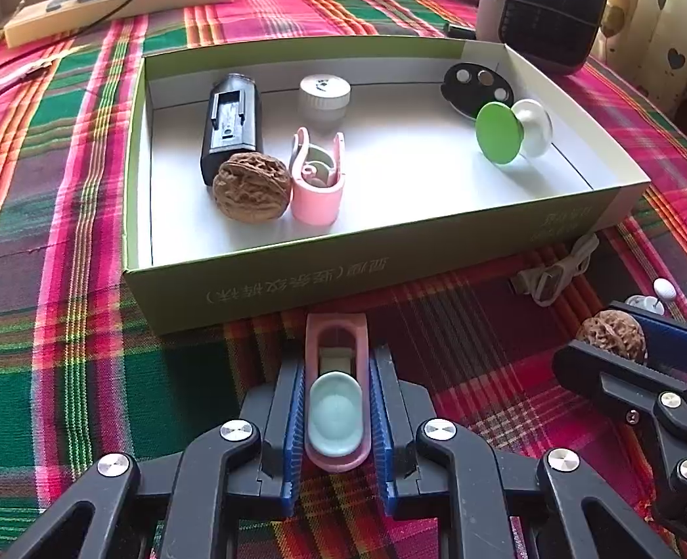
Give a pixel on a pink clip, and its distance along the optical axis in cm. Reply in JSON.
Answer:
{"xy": [336, 394], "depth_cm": 10.2}

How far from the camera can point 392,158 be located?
0.19m

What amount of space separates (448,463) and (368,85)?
222 mm

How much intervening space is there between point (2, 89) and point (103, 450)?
276 millimetres

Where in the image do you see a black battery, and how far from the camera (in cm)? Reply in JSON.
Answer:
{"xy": [231, 125], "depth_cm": 16.1}

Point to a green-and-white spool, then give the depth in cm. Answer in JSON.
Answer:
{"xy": [512, 131], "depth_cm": 18.1}

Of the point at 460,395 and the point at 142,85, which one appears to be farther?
the point at 142,85

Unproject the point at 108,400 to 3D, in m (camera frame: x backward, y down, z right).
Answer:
(-0.112, 0.041, -0.075)

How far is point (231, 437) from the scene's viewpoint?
3.05 inches

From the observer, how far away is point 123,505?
57 mm

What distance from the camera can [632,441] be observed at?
4.80 inches

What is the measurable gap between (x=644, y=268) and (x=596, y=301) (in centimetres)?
5.3

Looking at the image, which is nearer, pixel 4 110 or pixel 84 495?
pixel 84 495

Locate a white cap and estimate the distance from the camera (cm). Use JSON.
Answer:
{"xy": [325, 93], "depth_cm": 18.8}

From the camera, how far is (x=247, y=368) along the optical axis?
12.6 centimetres

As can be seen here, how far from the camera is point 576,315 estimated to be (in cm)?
15.4

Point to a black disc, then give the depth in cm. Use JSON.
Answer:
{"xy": [476, 86], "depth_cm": 21.9}

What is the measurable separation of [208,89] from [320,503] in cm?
20.4

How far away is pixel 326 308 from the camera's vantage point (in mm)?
141

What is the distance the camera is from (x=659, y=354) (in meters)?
0.12

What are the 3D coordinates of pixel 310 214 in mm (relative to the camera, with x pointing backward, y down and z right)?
(-155, -25, -13)

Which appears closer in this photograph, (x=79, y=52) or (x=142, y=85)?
(x=142, y=85)
